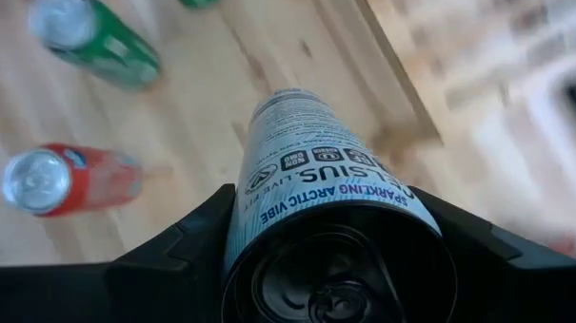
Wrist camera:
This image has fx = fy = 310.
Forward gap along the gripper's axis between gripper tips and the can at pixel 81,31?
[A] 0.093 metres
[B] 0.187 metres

B

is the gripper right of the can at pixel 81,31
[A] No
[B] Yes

B

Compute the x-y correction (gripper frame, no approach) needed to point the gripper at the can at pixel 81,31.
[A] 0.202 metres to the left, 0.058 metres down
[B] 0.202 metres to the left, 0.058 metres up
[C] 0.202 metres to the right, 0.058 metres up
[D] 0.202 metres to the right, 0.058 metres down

B

